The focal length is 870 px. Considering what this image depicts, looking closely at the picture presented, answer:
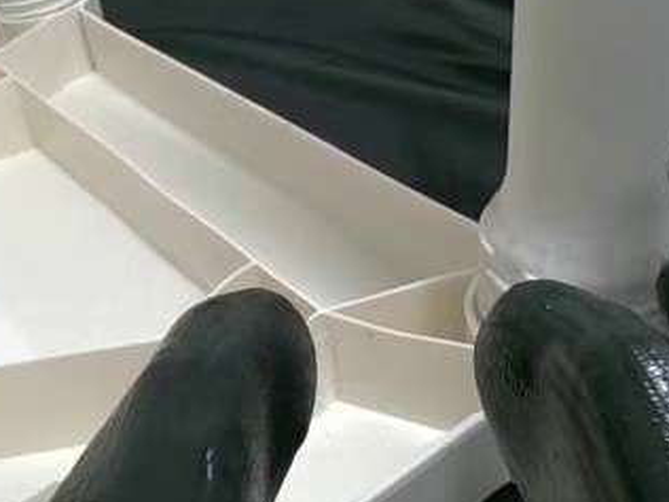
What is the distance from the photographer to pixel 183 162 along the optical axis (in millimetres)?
328

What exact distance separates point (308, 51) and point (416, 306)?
0.656ft

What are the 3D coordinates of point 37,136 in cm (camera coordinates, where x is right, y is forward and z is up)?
(-12.1, 34.6, 4.6)

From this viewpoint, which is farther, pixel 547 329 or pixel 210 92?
pixel 210 92

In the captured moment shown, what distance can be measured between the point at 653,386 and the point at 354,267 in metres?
0.193

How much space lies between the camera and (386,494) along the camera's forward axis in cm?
15.7

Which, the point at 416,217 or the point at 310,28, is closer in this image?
the point at 416,217

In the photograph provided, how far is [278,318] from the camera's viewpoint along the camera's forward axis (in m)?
0.094

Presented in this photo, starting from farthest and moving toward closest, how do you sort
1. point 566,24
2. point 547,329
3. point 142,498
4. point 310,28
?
point 310,28
point 566,24
point 547,329
point 142,498

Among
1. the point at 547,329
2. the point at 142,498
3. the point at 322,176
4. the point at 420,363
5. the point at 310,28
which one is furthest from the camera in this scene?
the point at 310,28

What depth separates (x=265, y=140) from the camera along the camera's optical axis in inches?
11.62

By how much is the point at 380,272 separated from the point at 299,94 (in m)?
0.123

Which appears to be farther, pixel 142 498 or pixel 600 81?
pixel 600 81

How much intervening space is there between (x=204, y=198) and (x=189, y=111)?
47 mm

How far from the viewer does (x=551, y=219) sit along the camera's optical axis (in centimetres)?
15.9

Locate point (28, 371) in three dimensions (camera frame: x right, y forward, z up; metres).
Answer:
(-0.074, 0.205, -0.029)

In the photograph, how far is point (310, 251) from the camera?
0.271 m

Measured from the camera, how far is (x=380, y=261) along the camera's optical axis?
259 millimetres

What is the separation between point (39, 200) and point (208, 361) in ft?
0.864

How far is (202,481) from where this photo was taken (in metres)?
0.063

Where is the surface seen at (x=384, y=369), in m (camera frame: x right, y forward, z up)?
(0.012, 0.201, -0.028)

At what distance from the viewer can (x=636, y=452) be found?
0.209 feet

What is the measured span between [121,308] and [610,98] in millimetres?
166
